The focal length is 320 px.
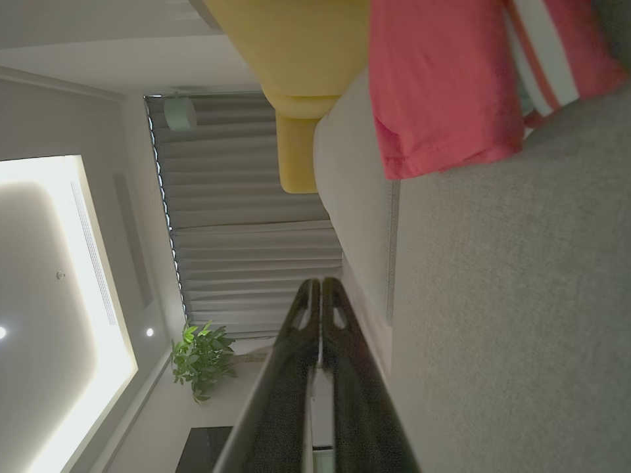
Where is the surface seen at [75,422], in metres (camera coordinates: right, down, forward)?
(-2.068, 1.602, 2.609)

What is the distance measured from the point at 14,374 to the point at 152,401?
4.527 feet

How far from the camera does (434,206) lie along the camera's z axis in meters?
0.265

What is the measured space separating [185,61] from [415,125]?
2326mm

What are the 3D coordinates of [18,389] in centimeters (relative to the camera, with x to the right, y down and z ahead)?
(-210.9, 107.7, 213.9)

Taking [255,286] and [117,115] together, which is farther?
[255,286]

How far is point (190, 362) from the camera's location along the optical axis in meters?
3.192

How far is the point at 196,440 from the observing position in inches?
103.93

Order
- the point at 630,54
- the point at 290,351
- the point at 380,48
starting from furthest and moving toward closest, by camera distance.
1. the point at 380,48
2. the point at 630,54
3. the point at 290,351

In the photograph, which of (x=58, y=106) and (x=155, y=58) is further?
(x=58, y=106)

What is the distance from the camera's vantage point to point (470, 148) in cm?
15.8

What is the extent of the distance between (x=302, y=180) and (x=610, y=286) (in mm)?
2799

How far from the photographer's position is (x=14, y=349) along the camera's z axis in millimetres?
2158

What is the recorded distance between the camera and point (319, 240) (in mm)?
3867

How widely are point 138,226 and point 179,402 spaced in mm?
1966

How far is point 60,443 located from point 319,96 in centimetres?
323.5

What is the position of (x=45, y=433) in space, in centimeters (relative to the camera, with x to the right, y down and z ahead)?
(-209.0, 151.3, 230.4)

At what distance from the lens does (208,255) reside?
12.828 ft

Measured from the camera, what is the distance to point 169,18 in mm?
1584

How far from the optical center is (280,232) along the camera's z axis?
3.836 m

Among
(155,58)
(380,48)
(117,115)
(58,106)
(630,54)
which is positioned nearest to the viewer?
(630,54)

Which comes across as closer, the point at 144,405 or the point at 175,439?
the point at 175,439

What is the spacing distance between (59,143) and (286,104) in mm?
2049
